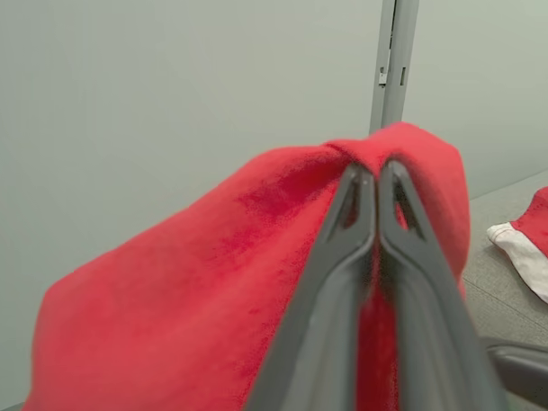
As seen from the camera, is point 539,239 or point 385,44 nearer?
point 539,239

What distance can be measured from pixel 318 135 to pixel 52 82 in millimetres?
373

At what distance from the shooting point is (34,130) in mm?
520

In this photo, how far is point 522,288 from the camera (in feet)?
1.459

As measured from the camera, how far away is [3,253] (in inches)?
22.31

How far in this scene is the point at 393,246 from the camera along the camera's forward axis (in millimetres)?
76

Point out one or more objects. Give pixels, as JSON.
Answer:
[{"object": "red cloth", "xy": [192, 309]}]

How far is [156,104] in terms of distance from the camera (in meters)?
0.570

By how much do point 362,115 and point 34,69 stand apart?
0.477 metres

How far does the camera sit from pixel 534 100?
3.303ft

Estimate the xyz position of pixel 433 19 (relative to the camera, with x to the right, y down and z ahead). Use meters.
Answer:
(0.288, -0.341, 0.729)

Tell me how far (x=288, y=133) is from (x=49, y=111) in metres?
0.315

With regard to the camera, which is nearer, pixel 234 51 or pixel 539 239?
pixel 539 239

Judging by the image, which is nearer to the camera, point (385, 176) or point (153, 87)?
point (385, 176)

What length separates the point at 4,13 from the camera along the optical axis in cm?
45.4

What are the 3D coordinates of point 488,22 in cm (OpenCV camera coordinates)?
(43.8, -37.7, 80.3)

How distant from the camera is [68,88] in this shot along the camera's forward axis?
1.691 feet

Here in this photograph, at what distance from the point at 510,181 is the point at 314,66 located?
752 mm
